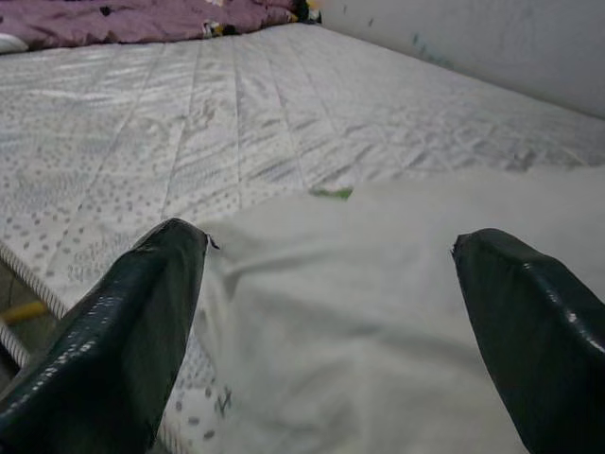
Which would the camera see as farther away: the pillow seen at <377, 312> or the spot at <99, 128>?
spot at <99, 128>

